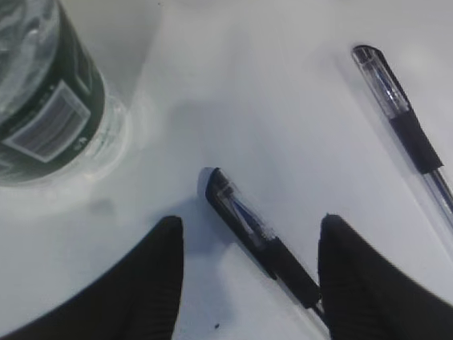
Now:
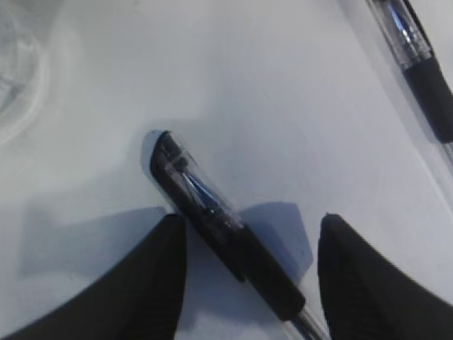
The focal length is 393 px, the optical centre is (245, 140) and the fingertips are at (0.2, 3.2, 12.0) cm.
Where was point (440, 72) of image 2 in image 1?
[417, 121]
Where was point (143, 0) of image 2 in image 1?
[197, 71]
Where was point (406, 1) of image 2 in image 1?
[389, 69]
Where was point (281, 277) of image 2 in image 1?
[304, 276]
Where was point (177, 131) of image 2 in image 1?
[224, 167]
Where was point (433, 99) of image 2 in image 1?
[412, 141]
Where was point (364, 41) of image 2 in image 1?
[358, 98]
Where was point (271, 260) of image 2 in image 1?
[296, 263]
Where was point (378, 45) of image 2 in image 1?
[369, 100]
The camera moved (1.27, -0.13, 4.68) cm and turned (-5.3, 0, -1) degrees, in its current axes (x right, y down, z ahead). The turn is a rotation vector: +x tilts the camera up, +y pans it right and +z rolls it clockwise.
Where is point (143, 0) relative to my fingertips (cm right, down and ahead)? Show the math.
Match in image 1: (197, 71)
Lens distortion: small
Without the rotation = (197, 71) rotated by (5.3, 0, 1) degrees = (198, 32)
Parallax in x = 198 − 143 = 55 px
Pixels from centre = 198 − 245 = -47 px
Depth = (focal length × move right − pixels from centre × move ahead) / parallax = (393 × 1.27 − (-47) × 4.68) / 55 = (499.11 − (-219.96)) / 55 = 719.07 / 55 = 13.1 cm
Right of the camera = (x − centre x) × depth / focal length = (143 − 245) × 13.1 / 393 = -3.4 cm
Down from the camera = (y − centre y) × depth / focal length = (0 − 140) × 13.1 / 393 = -4.7 cm
From the fingertips = (right, down, depth) − fingertips = (-3.4, -4.7, 13.1) − (0.2, 3.2, 12.0) = (-3.6, -7.9, 1.1) cm
Is that point where the fingertips would close? no
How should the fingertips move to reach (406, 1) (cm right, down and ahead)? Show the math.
Match in image 1: (389, 69)
Lens distortion: small
Without the rotation = (389, 69) rotated by (5.3, 0, 1) degrees = (394, 33)
Parallax in y = 33 − 1 = 32 px
Pixels from centre = 33 − 140 = -107 px
Depth = (focal length × move down − pixels from centre × move ahead) / parallax = (393 × (-0.13) − (-107) × 4.68) / 32 = (-51.09 − (-500.76)) / 32 = 449.67 / 32 = 14.1 cm
Right of the camera = (x − centre x) × depth / focal length = (406 − 245) × 14.1 / 393 = 5.8 cm
Down from the camera = (y − centre y) × depth / focal length = (1 − 140) × 14.1 / 393 = -5.0 cm
From the fingertips = (right, down, depth) − fingertips = (5.8, -5.0, 14.1) − (0.2, 3.2, 12.0) = (5.6, -8.2, 2.1) cm
Is that point where the fingertips would close? no
